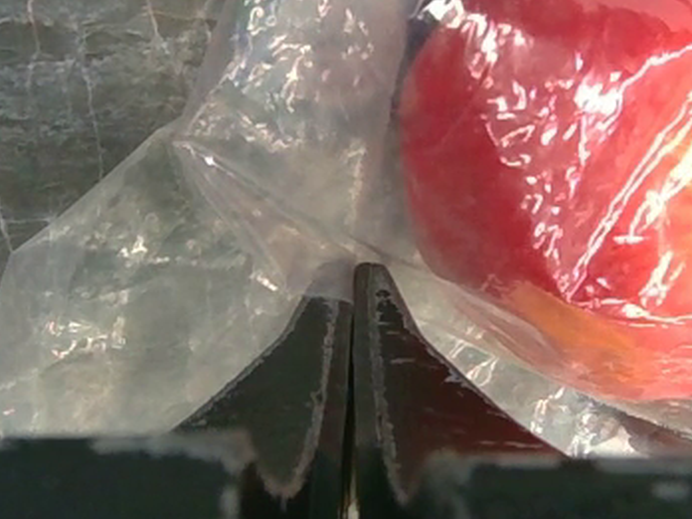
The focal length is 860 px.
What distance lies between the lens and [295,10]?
14.6cm

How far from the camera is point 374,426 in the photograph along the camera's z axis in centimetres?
8.4

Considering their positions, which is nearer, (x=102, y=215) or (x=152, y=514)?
(x=152, y=514)

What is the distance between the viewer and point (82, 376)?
156 mm

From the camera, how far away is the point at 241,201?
0.154m

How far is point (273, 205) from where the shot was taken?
155 mm

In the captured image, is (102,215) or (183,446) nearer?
(183,446)

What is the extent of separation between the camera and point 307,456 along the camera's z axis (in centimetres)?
7.6

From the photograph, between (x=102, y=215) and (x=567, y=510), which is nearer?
(x=567, y=510)

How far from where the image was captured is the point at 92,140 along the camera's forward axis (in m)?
0.142

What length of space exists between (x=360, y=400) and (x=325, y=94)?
0.072 m

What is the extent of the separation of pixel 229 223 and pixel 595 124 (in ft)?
0.227

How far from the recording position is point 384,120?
155 millimetres

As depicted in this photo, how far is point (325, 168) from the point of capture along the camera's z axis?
155 millimetres

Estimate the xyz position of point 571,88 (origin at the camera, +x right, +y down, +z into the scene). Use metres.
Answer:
(0.031, -0.023, 0.114)

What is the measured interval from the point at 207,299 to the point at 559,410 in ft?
0.303

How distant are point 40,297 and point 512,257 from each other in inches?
3.16

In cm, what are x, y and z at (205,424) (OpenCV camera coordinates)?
(-1.4, 1.6, 8.6)

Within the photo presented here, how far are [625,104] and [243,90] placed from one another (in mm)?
66

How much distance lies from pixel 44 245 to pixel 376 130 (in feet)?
0.199

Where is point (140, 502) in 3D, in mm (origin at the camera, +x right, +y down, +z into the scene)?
(-8, 9, 34)
